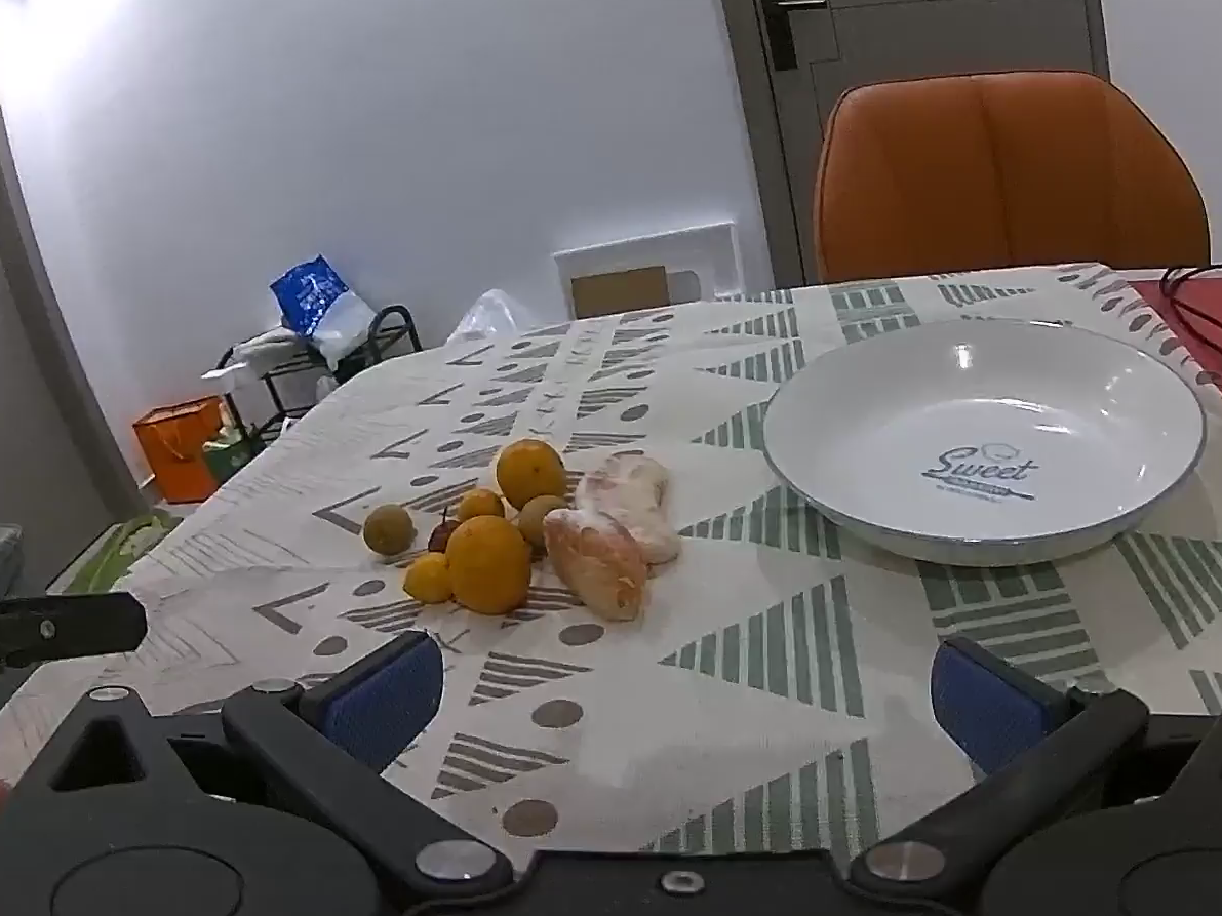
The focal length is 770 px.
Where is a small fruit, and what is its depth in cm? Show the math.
Location: (486, 555)
Edge pixels: (488, 515), (488, 613)
Size in pixels = 613 - 515 = 98 px
Actual size ≈ 4.3 cm
Depth = focal length · actual size / size in pixels = 770 · 4.3 / 98 = 33.8 cm
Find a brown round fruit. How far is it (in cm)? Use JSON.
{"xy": [390, 531], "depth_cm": 39.1}
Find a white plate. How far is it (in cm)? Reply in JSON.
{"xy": [971, 443], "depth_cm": 36.6}
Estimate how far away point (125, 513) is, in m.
2.35
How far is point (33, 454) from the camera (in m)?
2.00
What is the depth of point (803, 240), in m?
1.79
